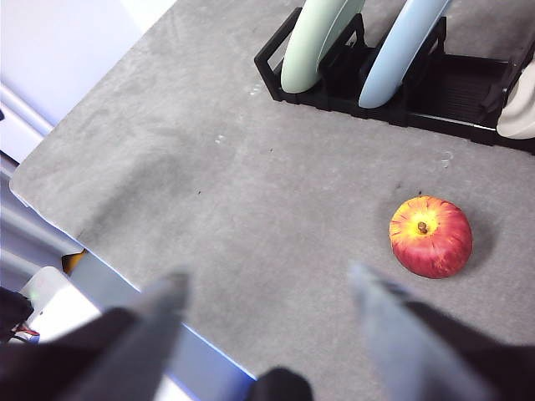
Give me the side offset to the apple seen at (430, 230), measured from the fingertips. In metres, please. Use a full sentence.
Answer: The off-center distance of the apple seen at (430, 230) from the gripper centerline is 0.137 m to the right.
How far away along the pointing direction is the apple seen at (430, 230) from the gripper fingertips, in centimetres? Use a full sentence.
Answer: Along the gripper's pointing direction, the apple seen at (430, 230) lies ahead of the fingertips by 18.3 cm.
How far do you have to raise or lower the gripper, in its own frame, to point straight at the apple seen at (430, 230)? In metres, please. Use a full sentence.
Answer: In the tool frame, the vertical correction needed to align with the apple seen at (430, 230) is 0.072 m down.
